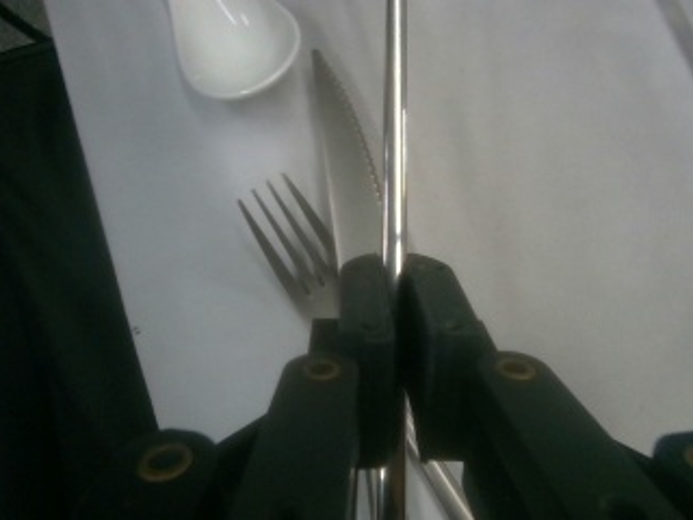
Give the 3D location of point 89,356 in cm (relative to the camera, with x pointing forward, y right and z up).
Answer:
(22.0, -12.0, -4.5)

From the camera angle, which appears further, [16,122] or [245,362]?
[16,122]

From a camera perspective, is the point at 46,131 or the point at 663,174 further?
the point at 46,131

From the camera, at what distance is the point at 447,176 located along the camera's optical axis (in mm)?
168

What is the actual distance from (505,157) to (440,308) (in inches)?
4.36

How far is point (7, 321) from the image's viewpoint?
21.6 cm

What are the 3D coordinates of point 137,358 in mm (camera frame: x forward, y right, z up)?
(164, -73, -34)

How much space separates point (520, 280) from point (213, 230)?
0.11 m

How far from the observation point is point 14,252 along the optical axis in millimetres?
228

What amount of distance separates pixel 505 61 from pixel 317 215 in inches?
3.54

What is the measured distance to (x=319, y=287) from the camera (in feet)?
0.53

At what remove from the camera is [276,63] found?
6.23 inches

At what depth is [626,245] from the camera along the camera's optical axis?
161 mm

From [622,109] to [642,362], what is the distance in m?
0.09

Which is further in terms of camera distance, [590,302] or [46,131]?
[46,131]

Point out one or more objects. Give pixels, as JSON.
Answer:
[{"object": "thin metal rod", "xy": [395, 131]}]

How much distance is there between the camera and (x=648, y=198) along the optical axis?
16.3cm

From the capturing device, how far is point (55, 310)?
223 millimetres
